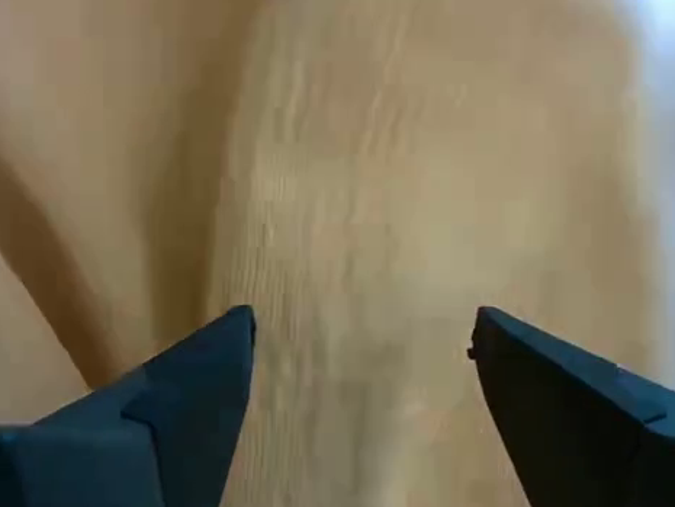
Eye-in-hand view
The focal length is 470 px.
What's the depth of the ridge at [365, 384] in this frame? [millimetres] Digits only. 143
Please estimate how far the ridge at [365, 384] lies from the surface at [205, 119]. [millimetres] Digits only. 101
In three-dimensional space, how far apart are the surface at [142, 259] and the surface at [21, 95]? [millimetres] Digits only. 72
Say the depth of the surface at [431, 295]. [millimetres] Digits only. 150
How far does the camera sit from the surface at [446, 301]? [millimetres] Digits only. 150
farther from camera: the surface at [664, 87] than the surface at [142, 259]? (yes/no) Yes.
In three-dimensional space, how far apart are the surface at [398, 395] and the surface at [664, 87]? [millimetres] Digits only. 149
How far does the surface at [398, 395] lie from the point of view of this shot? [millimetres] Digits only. 143
